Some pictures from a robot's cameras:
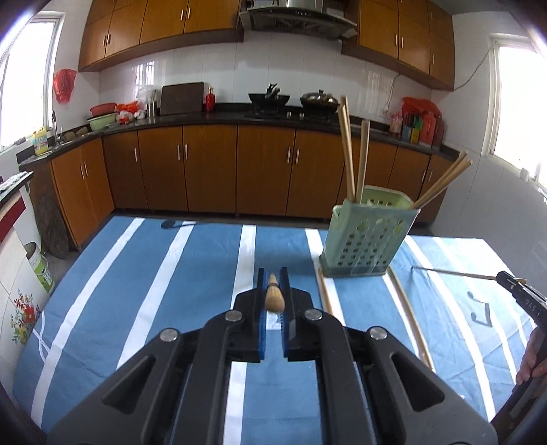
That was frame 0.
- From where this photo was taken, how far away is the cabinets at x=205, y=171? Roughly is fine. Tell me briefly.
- Roughly 1.4 m.
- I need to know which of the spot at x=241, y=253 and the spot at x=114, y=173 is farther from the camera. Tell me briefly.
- The spot at x=114, y=173, it's more distant.
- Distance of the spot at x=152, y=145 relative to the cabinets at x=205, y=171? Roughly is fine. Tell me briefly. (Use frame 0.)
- ~0.5 m
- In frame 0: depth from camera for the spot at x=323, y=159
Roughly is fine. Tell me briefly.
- 1.4 m from the camera.
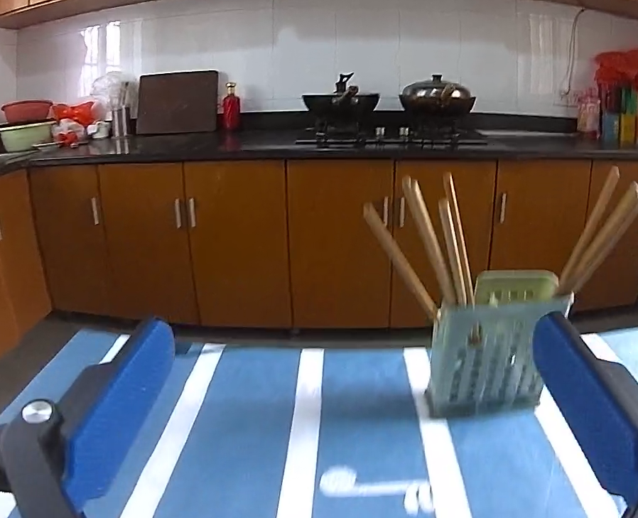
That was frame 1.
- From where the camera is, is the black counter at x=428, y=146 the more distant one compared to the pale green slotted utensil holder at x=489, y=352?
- Yes
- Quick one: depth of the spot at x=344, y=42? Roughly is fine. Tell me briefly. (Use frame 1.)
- Depth: 1.8 m.
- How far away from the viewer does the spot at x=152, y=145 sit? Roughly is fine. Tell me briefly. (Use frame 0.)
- Roughly 1.3 m from the viewpoint.
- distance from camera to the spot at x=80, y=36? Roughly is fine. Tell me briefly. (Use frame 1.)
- Its depth is about 1.9 m.
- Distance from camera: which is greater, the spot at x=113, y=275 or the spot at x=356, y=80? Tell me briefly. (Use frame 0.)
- The more distant is the spot at x=356, y=80.
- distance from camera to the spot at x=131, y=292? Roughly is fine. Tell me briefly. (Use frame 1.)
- I'd say 1.7 m.
